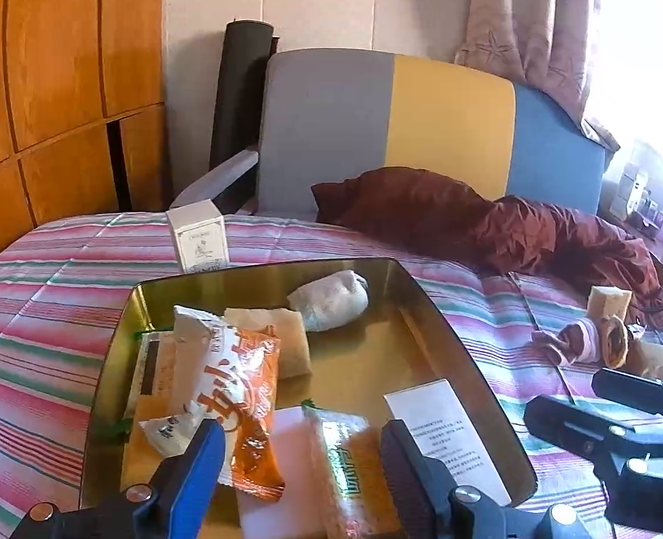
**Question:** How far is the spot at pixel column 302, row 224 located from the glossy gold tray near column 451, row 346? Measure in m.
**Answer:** 0.334 m

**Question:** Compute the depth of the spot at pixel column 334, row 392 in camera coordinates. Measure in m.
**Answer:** 0.273 m

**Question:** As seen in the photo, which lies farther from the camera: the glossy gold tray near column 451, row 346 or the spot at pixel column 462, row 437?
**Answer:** the glossy gold tray near column 451, row 346

